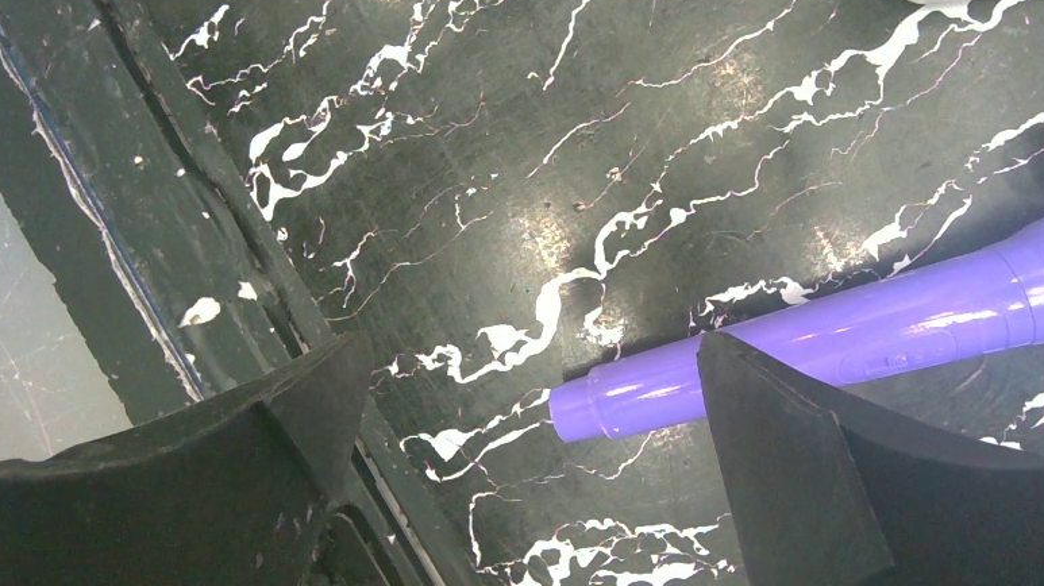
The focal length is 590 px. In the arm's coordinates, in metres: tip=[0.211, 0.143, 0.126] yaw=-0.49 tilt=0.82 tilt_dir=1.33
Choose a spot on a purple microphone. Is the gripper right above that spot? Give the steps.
Purple microphone: at (1019, 295)
Where the gripper would land: (600, 289)
Offset right in the image ≈ 0.143 m
Offset up in the image ≈ 0.007 m
Image right, in the arm's axes = (cos(yaw), sin(yaw)) = (cos(-0.49), sin(-0.49)) = (0.882, -0.471)
Image up, in the arm's axes = (-sin(yaw), cos(yaw)) = (0.471, 0.882)
Move = offset right * image right + offset up * image up = 0.143 * (0.882, -0.471) + 0.007 * (0.471, 0.882) = (0.129, -0.061) m
Target = tip + move = (0.211, 0.143) + (0.129, -0.061) = (0.340, 0.082) m
Length of the move = sqrt(0.129^2 + (-0.061)^2) = 0.143 m
Lined up (within 0.02 m)? 0.143 >= 0.02, so no
